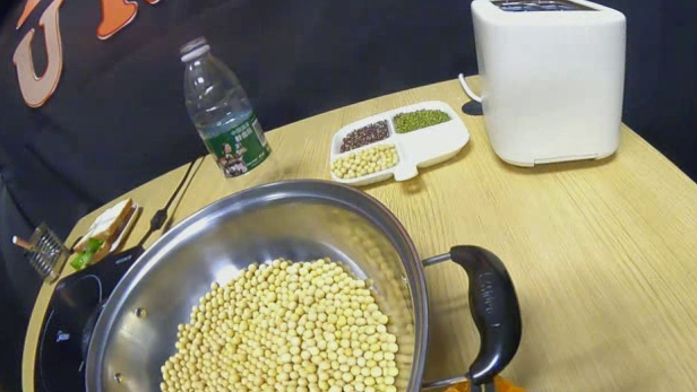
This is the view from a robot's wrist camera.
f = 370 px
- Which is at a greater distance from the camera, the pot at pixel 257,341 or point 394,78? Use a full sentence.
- Of the pot at pixel 257,341 and point 394,78, the one farther from the camera is point 394,78.
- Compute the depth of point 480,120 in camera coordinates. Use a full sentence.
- Looking through the camera, point 480,120 is about 39.2 centimetres away.
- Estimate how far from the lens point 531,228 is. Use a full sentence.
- Point 531,228 lies at roughly 23.6 centimetres from the camera.
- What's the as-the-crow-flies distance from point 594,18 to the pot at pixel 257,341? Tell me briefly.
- Straight-line distance, point 594,18 to the pot at pixel 257,341: 35.4 centimetres.
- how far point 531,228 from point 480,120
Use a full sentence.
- Point 531,228 and point 480,120 are 20.3 centimetres apart.
